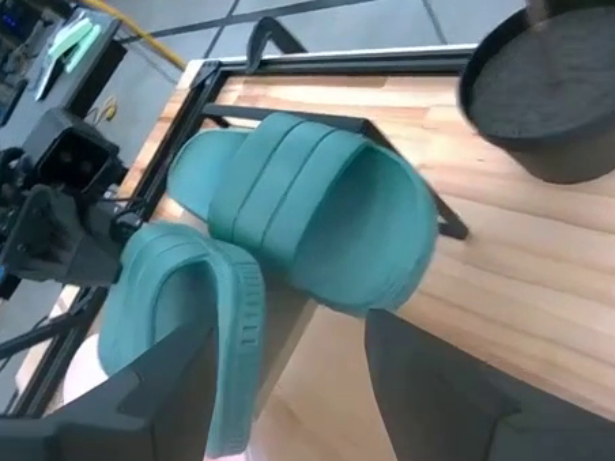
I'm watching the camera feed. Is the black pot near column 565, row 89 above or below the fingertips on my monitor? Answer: above
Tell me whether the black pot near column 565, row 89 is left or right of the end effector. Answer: right
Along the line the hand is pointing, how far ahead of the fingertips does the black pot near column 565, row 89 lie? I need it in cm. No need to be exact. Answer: 22
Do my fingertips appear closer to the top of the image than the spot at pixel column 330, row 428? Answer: yes
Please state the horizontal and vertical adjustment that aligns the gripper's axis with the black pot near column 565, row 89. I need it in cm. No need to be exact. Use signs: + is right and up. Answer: (20, 5)
